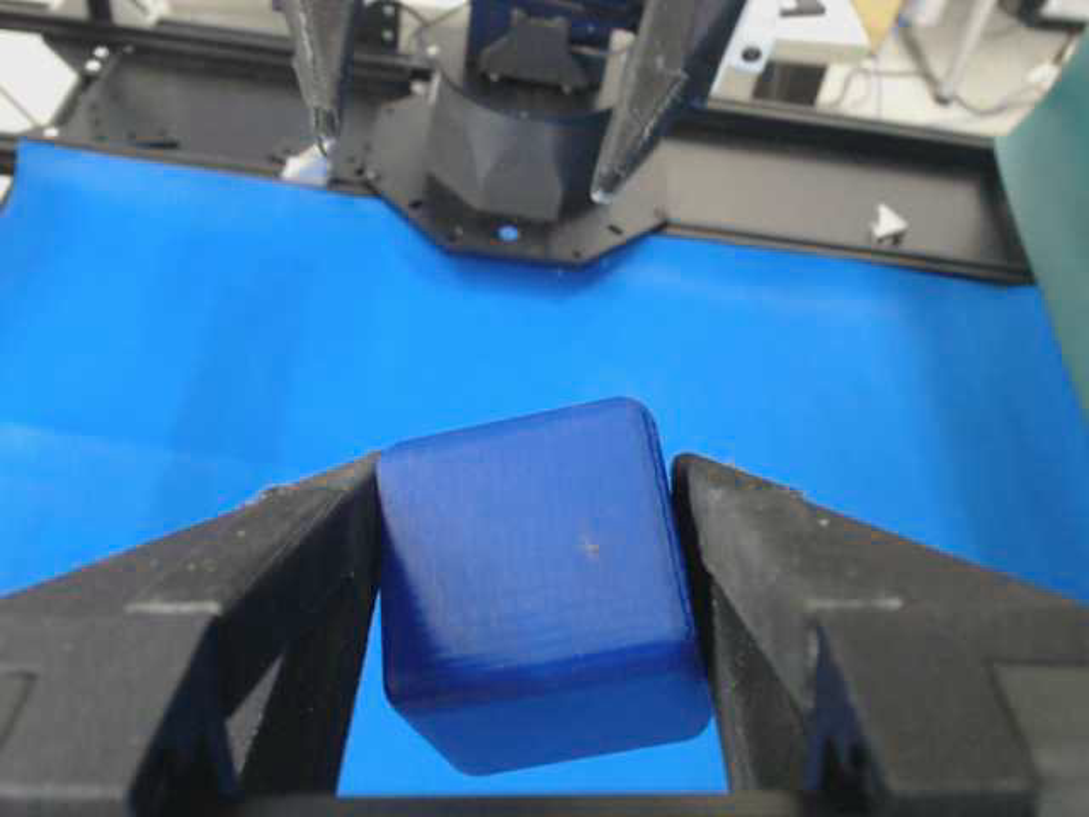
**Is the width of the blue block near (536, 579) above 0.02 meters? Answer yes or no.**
yes

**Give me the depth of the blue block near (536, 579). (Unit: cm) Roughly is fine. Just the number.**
13

